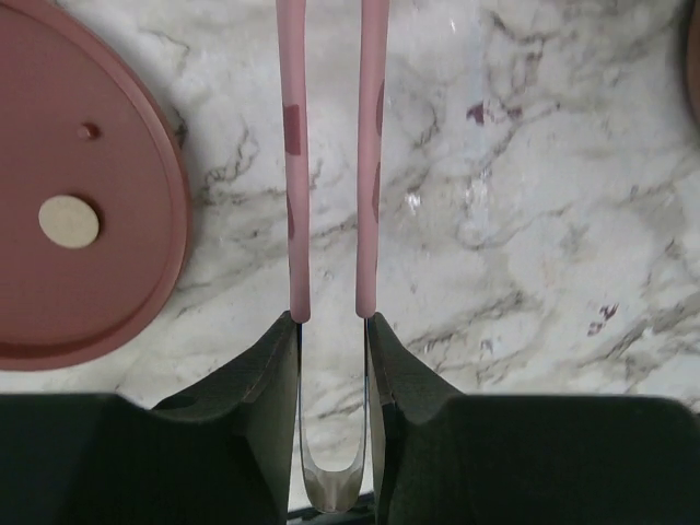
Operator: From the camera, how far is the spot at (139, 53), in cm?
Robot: The camera is 15.6 centimetres from the spot at (139, 53).
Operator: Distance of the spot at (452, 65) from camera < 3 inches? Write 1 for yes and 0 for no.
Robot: 0
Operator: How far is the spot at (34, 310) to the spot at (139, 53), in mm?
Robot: 115 millimetres or so.
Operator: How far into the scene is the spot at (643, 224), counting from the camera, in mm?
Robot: 217 millimetres.
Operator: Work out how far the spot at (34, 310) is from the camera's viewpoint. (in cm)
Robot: 18.0 centimetres or so.
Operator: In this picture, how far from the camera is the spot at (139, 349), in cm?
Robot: It's 20.2 centimetres away.
